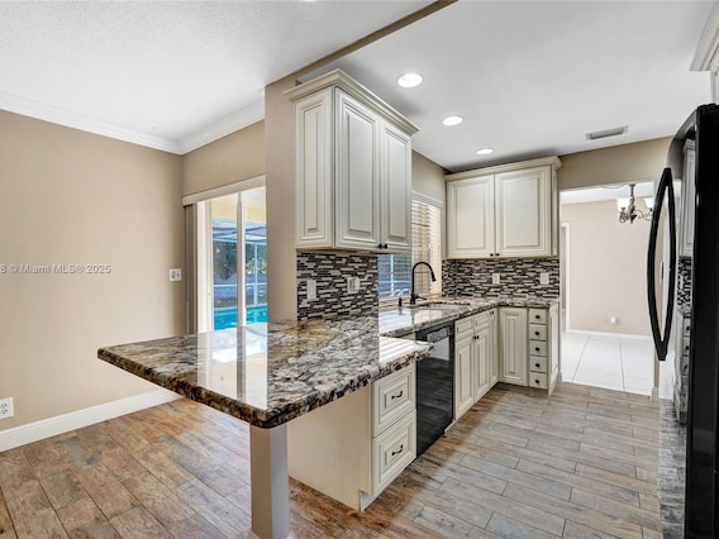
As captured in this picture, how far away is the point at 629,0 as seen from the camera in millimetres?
1582

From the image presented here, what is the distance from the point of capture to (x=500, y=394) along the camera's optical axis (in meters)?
3.45

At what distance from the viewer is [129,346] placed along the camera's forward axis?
4.58 ft

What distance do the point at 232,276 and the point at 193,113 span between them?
60.1 inches

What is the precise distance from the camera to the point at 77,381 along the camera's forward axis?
2.82 metres

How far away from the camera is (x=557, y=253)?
365 cm

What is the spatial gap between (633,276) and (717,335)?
20.2 ft

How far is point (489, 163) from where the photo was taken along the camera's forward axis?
159 inches

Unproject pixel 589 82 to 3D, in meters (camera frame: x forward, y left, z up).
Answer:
(2.27, -1.46, 1.19)

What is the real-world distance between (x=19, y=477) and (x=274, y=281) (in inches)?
77.1

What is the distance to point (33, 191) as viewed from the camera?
2.61 m

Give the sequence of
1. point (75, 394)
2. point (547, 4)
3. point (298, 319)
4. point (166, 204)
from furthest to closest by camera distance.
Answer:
point (166, 204), point (75, 394), point (298, 319), point (547, 4)

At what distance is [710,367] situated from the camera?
108 cm

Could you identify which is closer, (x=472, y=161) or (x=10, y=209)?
(x=10, y=209)

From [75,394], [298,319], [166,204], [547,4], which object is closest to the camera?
[547,4]

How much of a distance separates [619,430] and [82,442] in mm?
3991

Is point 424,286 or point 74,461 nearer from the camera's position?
point 74,461

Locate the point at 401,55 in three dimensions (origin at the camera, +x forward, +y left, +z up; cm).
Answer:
(196, -23, 119)

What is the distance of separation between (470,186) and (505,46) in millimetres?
2207

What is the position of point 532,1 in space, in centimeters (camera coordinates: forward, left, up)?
(158, -77, 119)

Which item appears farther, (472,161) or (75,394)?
(472,161)

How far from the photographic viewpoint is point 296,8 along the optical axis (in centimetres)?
164

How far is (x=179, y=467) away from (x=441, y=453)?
5.55 ft
